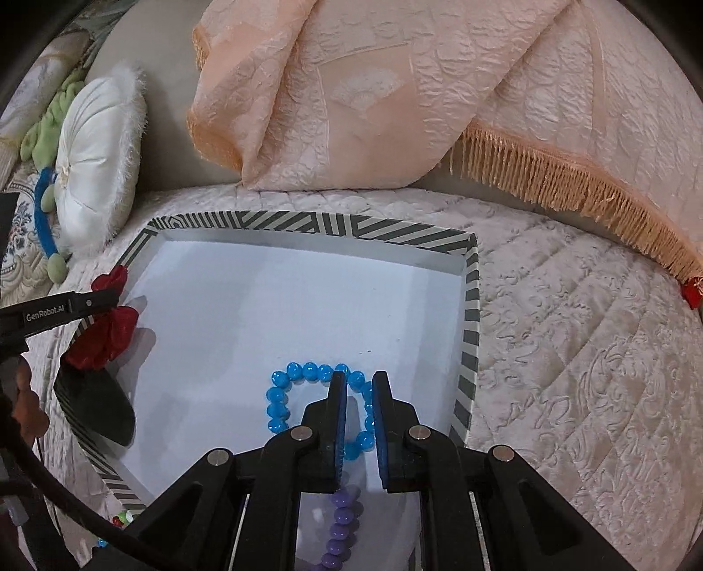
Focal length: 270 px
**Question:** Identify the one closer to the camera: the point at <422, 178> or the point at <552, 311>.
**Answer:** The point at <552, 311>.

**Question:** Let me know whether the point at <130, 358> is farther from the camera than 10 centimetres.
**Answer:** Yes.

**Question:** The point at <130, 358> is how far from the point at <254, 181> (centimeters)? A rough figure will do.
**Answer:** 25 centimetres.

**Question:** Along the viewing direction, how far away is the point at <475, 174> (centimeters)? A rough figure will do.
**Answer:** 20 centimetres.

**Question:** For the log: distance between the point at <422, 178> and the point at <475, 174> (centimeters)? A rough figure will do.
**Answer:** 5 centimetres.

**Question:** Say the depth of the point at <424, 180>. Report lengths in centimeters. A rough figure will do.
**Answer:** 23 centimetres.

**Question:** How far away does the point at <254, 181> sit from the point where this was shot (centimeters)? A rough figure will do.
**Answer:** 29 centimetres.

